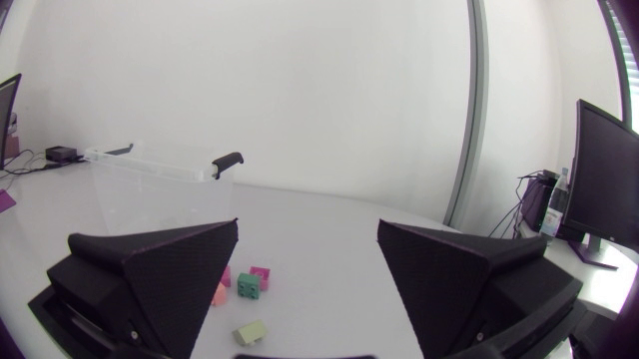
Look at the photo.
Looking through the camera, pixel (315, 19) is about 0.678 meters away.
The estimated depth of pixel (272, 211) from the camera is 0.596 meters.
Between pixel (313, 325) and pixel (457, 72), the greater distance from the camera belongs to pixel (457, 72).
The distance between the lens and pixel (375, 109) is 0.766 meters.
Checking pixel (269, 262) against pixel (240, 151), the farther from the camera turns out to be pixel (240, 151).
